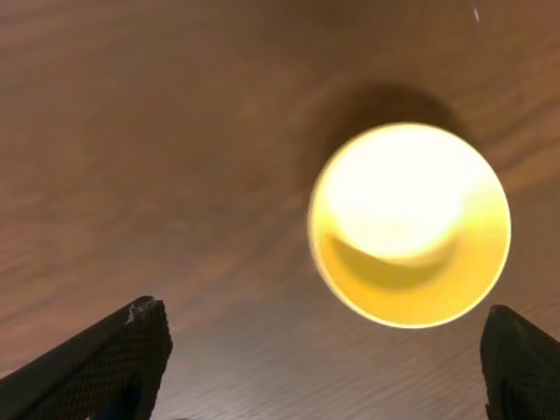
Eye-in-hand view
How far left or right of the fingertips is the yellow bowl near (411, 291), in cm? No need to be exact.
6cm right

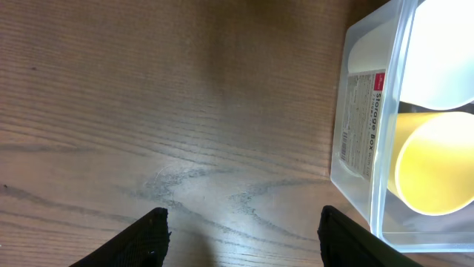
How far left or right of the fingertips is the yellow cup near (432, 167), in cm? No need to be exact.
16cm right

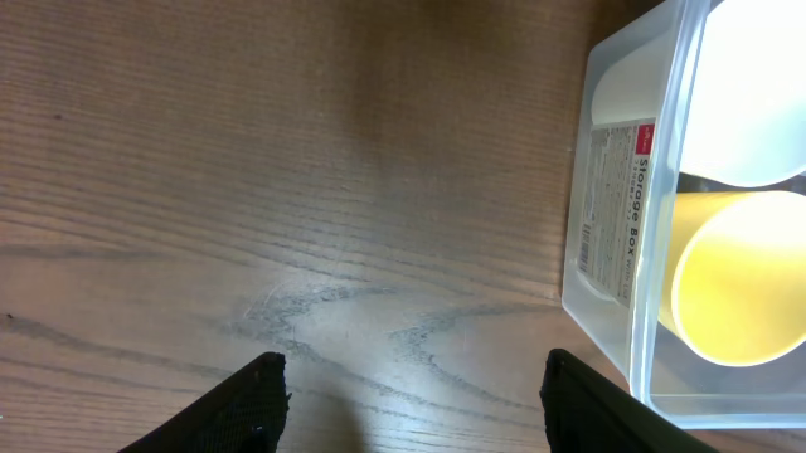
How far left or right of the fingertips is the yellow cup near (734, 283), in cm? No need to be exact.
16cm right

